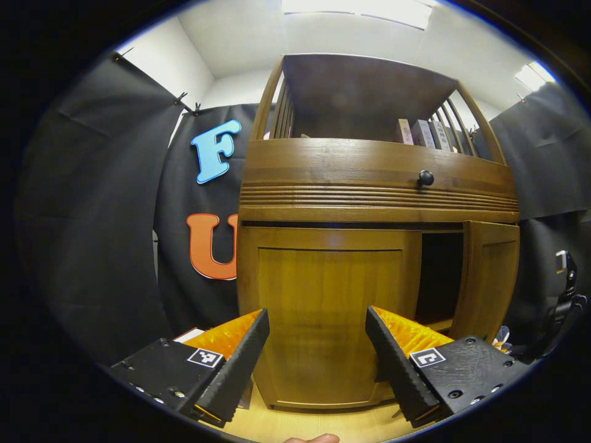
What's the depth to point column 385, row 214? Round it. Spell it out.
Twenty-four centimetres

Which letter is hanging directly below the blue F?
An orange-red letter U hangs below the blue F.

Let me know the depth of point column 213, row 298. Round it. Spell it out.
Seventy-one centimetres

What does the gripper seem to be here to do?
Probably open or close a cabinet door

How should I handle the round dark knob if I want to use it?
Grip it and pull gently

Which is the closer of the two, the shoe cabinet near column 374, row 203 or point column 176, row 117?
The shoe cabinet near column 374, row 203

